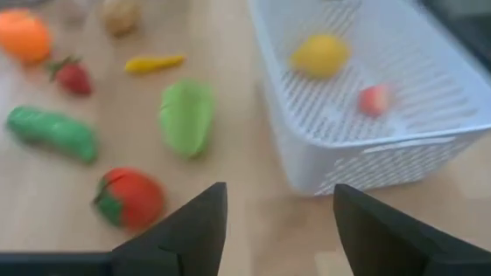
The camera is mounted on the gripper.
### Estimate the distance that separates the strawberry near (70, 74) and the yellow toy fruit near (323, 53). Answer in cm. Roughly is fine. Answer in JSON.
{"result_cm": 26}

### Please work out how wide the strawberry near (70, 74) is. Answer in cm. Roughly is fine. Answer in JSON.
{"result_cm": 3}

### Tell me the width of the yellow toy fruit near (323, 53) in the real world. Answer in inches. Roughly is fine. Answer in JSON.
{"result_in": 2}

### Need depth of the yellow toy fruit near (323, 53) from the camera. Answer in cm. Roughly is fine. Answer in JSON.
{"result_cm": 29}

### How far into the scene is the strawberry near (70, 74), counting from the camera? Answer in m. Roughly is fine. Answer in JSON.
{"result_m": 0.29}

